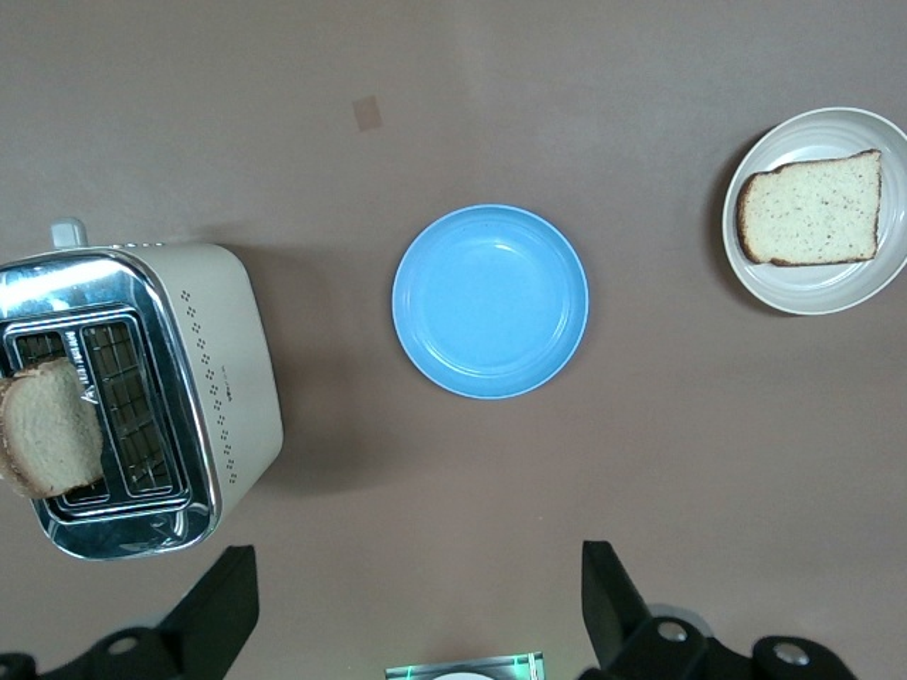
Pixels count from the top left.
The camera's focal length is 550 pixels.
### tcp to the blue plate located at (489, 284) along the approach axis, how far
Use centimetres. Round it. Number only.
42

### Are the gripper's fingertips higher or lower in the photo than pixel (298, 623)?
higher

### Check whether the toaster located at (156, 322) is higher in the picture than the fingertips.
yes

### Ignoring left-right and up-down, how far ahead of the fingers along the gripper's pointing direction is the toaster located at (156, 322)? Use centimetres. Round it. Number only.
25

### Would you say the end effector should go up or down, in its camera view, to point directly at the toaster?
up

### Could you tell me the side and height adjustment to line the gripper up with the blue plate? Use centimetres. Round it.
right: 4 / up: 9

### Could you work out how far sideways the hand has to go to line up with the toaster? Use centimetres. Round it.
left: 21

